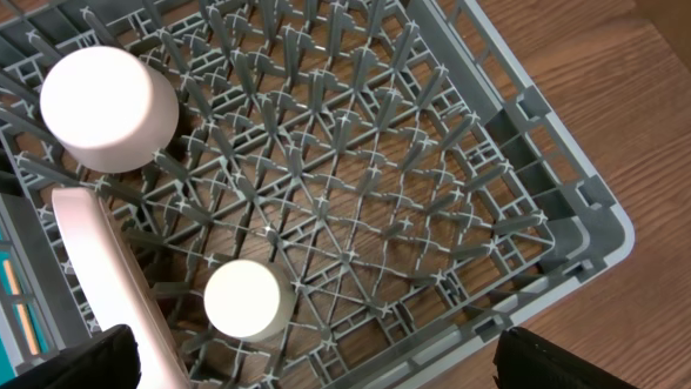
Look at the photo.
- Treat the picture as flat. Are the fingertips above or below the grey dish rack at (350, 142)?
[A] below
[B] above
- A
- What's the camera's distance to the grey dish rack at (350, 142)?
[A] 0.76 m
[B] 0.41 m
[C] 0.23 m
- B
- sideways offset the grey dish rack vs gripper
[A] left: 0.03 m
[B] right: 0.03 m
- B
